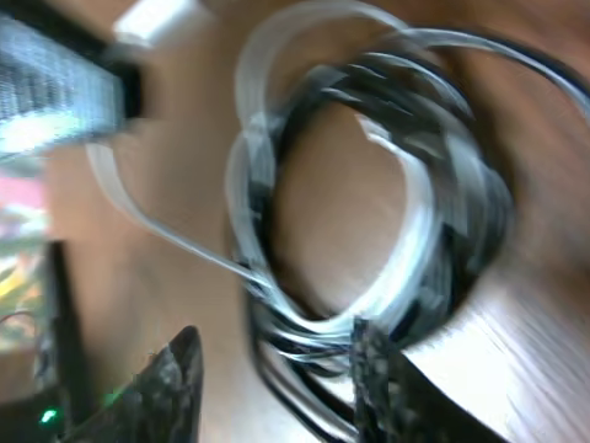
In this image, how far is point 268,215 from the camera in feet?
0.654

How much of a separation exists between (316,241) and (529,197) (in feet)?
0.272

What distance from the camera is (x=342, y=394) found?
0.527 ft

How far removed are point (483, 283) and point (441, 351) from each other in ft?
0.086

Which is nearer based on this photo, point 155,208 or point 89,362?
point 155,208

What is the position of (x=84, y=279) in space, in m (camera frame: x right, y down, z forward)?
(-0.233, 0.065, 0.424)

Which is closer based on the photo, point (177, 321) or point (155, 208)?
point (177, 321)

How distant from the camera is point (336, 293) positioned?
0.166m

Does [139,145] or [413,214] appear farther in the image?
[139,145]

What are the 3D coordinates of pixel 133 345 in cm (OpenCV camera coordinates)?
(-13.2, 10.1, 31.6)

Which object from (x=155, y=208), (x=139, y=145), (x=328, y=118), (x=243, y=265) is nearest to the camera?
(x=328, y=118)

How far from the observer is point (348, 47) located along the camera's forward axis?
0.167 metres

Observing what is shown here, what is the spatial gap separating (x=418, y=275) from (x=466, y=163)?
40mm

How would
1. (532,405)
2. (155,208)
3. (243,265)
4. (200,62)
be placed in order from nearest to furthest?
(532,405)
(243,265)
(200,62)
(155,208)

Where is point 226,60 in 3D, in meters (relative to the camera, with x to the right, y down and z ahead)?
(-0.041, -0.096, 0.235)

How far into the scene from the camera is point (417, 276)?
0.458 feet

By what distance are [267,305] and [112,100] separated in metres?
0.127

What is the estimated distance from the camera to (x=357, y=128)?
162mm

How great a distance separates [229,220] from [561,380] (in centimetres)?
16.3

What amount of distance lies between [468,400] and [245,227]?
12.9cm

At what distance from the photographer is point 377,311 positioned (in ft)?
0.494

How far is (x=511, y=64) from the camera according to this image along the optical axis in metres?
0.122

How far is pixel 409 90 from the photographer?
145 mm
